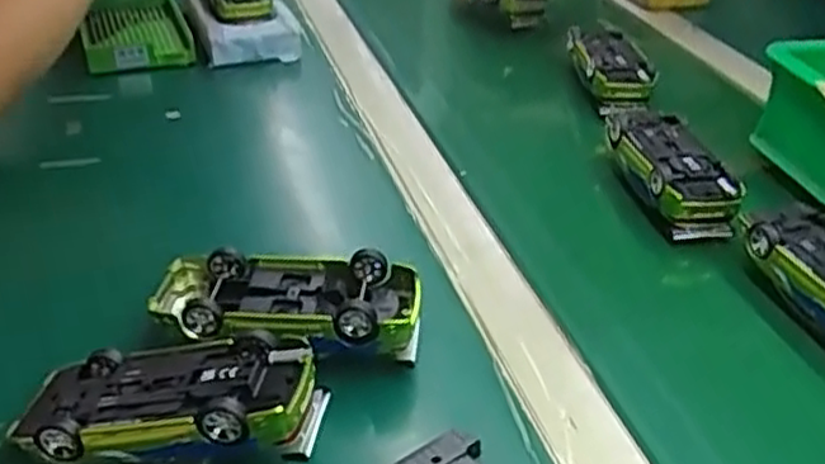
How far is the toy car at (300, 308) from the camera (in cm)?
44.4
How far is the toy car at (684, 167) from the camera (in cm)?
58.6
